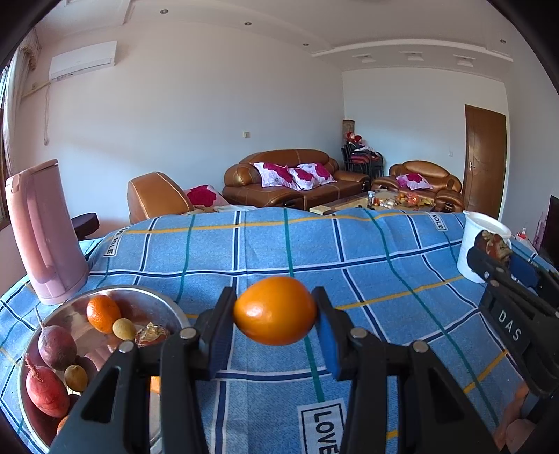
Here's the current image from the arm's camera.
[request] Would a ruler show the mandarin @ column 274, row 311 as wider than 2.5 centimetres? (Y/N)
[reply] Y.
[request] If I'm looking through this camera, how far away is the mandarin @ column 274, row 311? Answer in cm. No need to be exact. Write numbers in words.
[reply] Nine centimetres.
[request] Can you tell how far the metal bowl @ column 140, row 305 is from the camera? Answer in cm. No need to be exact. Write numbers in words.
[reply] Twenty-one centimetres.
